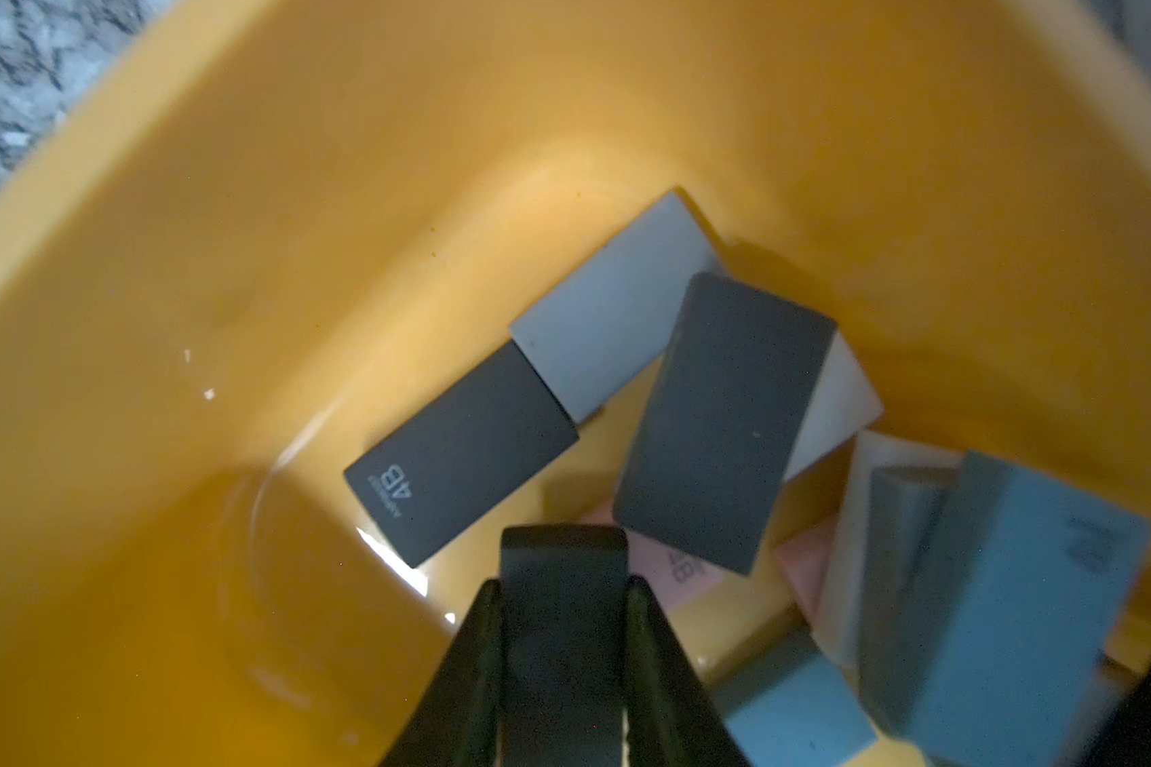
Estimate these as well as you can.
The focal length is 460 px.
Next: overall length of the dark grey eraser seen at (447, 466). I need it in cm. Leave out the unit. Answer: 4.4
Does the dark grey eraser seen at (447, 466) measure less than 5.1 cm from side to side? Answer: Yes.
Which one is closer up, the shallow yellow plastic storage box seen at (217, 347) or the dark grey eraser seen at (447, 466)? Answer: shallow yellow plastic storage box
